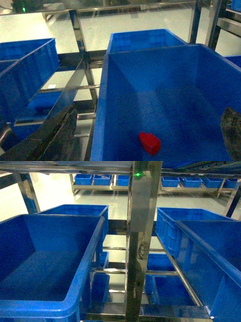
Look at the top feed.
> With the gripper opened to 8 centimeters, will the red block at (149, 142) fit between the fingers? Format: JSON
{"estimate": true}
> How long is the red block at (149, 142) in actual size, in centimeters? Format: JSON
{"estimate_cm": 6.2}
> What's the 3D distance the deep blue bin at (199, 76) to the red block at (149, 142), in centimeters? Format: JSON
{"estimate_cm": 33.7}
> Which of the red block at (149, 142) and the deep blue bin at (199, 76) is at the greater distance from the camera? Format: JSON
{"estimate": "deep blue bin"}
